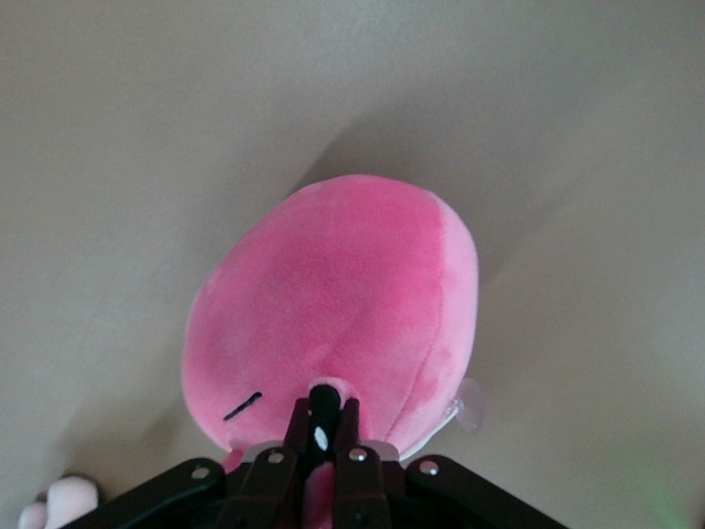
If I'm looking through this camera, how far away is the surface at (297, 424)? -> around 13.9 cm
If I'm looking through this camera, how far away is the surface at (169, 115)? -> around 27.6 cm
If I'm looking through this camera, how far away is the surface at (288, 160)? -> around 28.9 cm
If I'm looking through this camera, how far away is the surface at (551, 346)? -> around 35.3 cm
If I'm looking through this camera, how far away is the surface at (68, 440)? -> around 39.3 cm
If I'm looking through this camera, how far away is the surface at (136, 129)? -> around 27.9 cm
